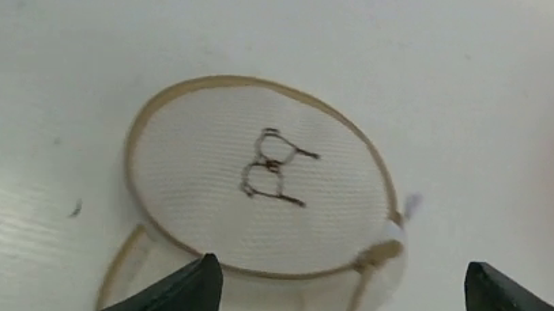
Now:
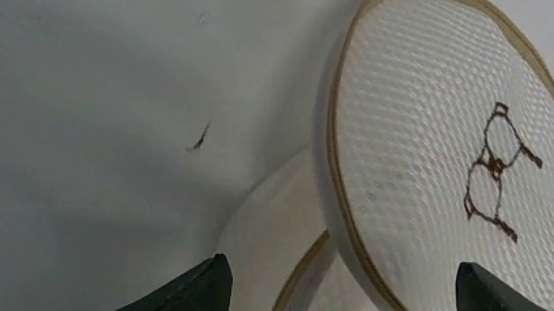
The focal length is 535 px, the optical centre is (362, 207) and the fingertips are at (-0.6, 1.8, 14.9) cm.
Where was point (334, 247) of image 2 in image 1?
[148, 236]
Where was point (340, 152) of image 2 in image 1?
[138, 183]
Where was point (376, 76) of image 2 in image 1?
[162, 139]
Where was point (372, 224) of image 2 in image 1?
[162, 212]
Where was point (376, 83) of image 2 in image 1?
[162, 142]
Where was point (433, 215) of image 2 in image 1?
[218, 201]
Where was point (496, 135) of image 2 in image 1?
[269, 147]
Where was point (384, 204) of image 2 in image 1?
[173, 202]
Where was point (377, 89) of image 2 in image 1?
[163, 145]
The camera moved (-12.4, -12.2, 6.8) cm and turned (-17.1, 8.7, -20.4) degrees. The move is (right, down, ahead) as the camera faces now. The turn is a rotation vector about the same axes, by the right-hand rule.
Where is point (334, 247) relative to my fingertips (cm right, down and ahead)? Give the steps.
In image 1: (148, 236)
Lens distortion: small
With the camera's turn undone = (148, 236) rotated by (17.1, -8.7, 20.4) degrees = (68, -32)
Parallax in y = -32 − 247 = -279 px
Pixels from centre = -32 − 207 = -239 px
Depth = (focal length × move down − pixels from centre × move ahead) / parallax = (535 × (-12.2) − (-239) × 6.8) / (-279) = (-6527 − (-1625.2)) / (-279) = -4901.8 / (-279) = 17.6 cm
Right of the camera = (x − centre x) × depth / focal length = (334 − 362) × 17.6 / 535 = -0.9 cm
Down from the camera = (y − centre y) × depth / focal length = (247 − 207) × 17.6 / 535 = 1.3 cm
Offset = (right, down, depth) − fingertips = (-0.9, 1.3, 17.6) − (-0.6, 1.8, 14.9) = (-0.3, -0.5, 2.7) cm
Between the fingers? no
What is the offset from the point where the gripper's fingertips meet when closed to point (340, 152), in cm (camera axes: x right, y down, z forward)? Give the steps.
In image 1: (138, 183)
Lens distortion: small
With the camera's turn undone = (138, 183) rotated by (17.1, -8.7, 20.4) degrees = (69, -99)
Parallax in x = 69 − 340 = -271 px
Pixels from centre = 69 − 362 = -293 px
Depth = (focal length × move right − pixels from centre × move ahead) / parallax = (535 × (-12.4) − (-293) × 6.8) / (-271) = (-6634 − (-1992.4)) / (-271) = -4641.6 / (-271) = 17.1 cm
Right of the camera = (x − centre x) × depth / focal length = (340 − 362) × 17.1 / 535 = -0.7 cm
Down from the camera = (y − centre y) × depth / focal length = (152 − 207) × 17.1 / 535 = -1.8 cm
Offset = (right, down, depth) − fingertips = (-0.7, -1.8, 17.1) − (-0.6, 1.8, 14.9) = (-0.1, -3.6, 2.2) cm
Between the fingers? no
